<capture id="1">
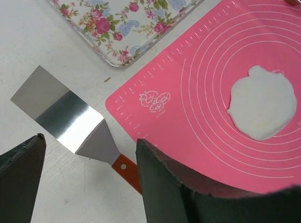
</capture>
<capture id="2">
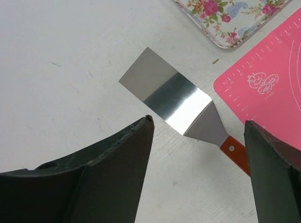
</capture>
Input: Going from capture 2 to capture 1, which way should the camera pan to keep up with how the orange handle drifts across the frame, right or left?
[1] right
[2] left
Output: [2]
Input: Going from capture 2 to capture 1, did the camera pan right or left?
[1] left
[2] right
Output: [2]
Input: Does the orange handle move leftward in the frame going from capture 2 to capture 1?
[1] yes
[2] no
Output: [1]
